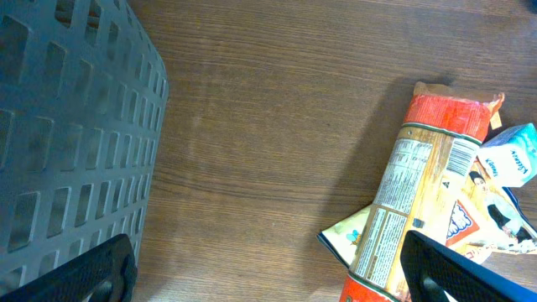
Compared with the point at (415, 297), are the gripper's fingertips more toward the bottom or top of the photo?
The gripper's fingertips are closer to the top edge than the point at (415, 297).
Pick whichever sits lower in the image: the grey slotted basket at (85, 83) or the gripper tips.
In the image, the gripper tips appear lower than the grey slotted basket at (85, 83).
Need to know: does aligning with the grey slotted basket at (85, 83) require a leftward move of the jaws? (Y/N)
Y
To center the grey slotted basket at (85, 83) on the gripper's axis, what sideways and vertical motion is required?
Shift 12.1 cm to the left and 3.4 cm up.
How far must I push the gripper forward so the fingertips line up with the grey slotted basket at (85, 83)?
I'd say 10.8 cm.
